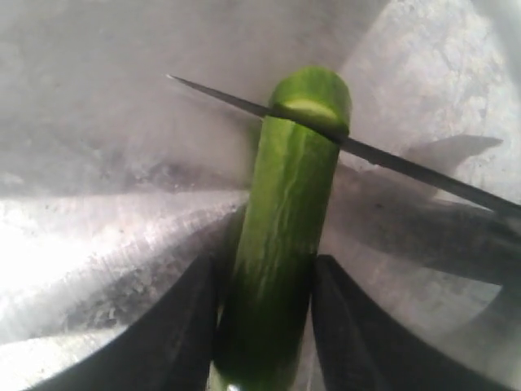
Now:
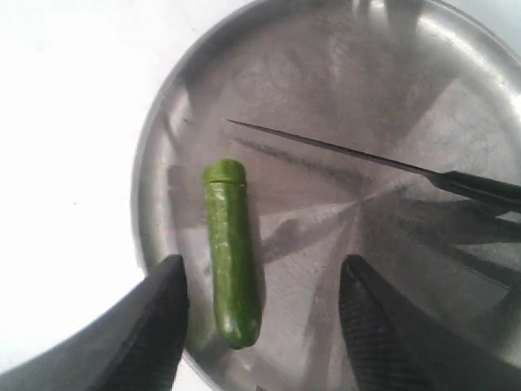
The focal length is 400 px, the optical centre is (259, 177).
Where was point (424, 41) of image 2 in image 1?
out of view
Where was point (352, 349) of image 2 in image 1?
on the gripper
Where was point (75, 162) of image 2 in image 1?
out of view
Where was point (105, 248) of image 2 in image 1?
out of view
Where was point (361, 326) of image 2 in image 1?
on the gripper
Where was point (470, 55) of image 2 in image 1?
out of view
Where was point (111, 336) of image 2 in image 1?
on the gripper
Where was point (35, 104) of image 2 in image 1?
out of view
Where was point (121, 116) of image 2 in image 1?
out of view
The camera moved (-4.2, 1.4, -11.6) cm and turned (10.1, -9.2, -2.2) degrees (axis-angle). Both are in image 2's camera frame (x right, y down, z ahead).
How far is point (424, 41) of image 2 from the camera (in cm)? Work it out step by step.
Same point in image 1: out of view, so can't triangulate
Depth by eye: about 26.1 cm
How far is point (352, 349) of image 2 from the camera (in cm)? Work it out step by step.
Same point in image 1: it moves with the camera, so can't triangulate
Depth by eye: about 10.6 cm
